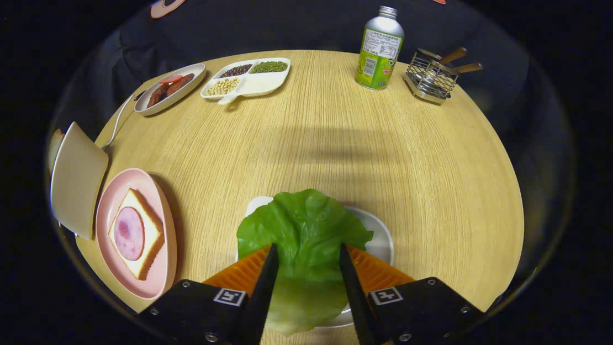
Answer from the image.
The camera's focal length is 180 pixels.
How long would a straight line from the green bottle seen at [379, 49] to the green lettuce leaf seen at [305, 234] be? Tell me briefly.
Somewhere around 28.8 centimeters.

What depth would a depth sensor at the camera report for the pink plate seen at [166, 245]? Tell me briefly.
12.2 centimeters or so.

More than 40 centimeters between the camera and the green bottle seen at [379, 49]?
No

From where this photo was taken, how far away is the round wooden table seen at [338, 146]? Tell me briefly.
Estimated at 21.5 centimeters.

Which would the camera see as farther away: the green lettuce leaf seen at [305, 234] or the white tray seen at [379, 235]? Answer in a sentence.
The white tray is further.

